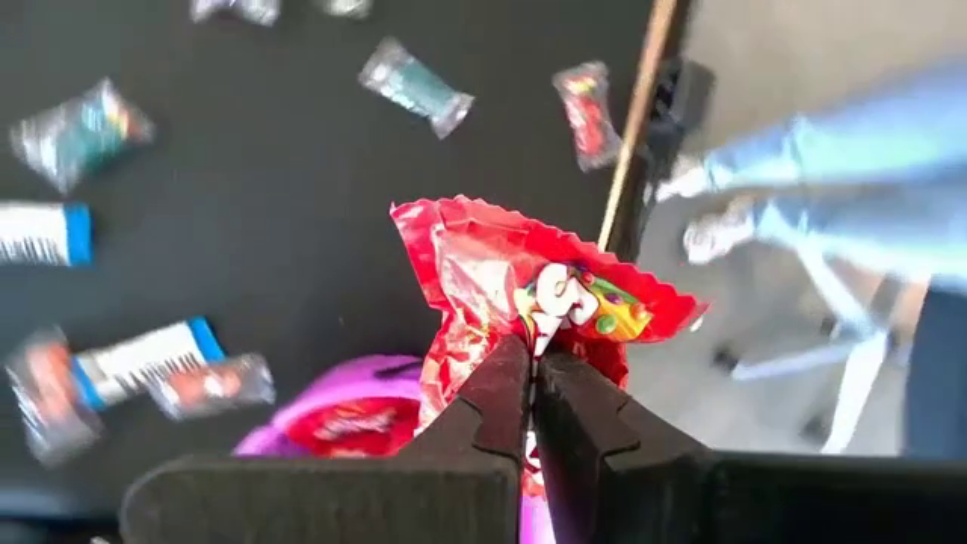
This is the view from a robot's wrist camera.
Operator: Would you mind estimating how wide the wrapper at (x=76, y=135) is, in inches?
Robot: It's about 1.8 in across.
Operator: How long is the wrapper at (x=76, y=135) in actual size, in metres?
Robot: 0.076 m.
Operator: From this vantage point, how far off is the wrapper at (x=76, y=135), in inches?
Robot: Maybe 12.7 in.
